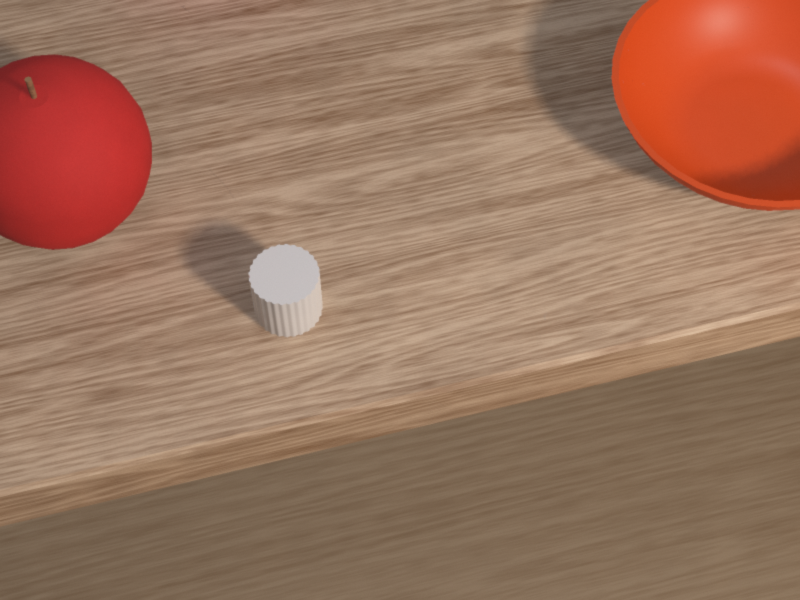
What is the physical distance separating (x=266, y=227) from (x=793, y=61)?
244mm

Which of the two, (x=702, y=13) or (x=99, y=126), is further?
(x=702, y=13)

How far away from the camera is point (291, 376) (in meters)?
0.58

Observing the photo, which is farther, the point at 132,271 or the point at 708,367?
the point at 708,367

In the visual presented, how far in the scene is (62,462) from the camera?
558 mm

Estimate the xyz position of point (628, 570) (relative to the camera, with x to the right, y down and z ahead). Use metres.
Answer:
(0.188, 0.222, 1.201)

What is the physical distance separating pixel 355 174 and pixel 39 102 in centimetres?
13.9

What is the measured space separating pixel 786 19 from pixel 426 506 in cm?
67.2

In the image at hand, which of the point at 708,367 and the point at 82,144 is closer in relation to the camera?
the point at 82,144

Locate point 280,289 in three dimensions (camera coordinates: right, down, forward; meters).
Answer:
(-0.046, -0.004, 0.567)

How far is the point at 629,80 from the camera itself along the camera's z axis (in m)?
0.62

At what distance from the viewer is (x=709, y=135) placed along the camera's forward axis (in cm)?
63.1

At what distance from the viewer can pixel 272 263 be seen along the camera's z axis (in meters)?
0.57

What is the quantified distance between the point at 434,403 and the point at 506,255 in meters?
0.07

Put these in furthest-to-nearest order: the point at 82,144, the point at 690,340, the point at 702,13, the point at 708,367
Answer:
the point at 708,367 > the point at 702,13 > the point at 690,340 > the point at 82,144

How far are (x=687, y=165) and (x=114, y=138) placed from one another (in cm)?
23.9

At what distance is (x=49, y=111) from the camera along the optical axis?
55.3cm

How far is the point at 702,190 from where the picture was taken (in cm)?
58.2

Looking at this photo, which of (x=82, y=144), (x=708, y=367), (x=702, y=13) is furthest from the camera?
(x=708, y=367)

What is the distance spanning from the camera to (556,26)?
66.7 centimetres

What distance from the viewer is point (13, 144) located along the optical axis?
1.804 ft

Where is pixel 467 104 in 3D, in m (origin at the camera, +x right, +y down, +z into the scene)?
(0.030, -0.086, 0.645)

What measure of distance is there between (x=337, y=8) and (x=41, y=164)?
0.18 meters
